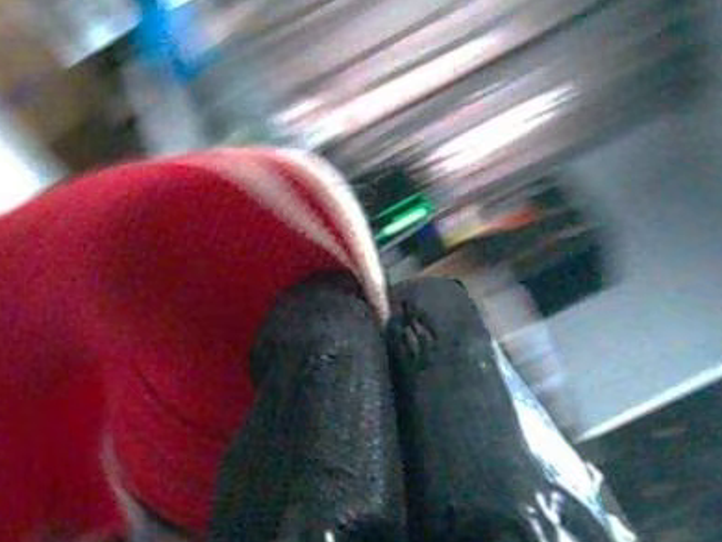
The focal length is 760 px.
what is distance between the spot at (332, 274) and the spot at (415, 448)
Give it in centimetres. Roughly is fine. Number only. 2
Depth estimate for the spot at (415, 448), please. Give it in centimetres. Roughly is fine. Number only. 7
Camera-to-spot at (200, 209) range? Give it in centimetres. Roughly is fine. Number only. 9
